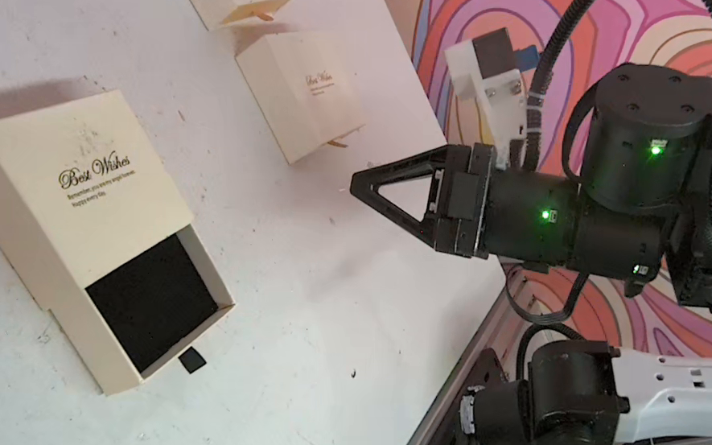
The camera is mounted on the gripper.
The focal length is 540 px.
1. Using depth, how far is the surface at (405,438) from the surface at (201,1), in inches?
approx. 14.3 in
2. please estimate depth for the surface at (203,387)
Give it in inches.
approx. 12.9 in
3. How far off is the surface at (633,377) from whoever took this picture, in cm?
approx. 44.1 cm
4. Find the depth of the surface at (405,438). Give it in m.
approx. 0.452 m
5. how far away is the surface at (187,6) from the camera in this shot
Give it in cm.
approx. 42.1 cm
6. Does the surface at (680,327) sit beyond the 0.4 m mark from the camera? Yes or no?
yes
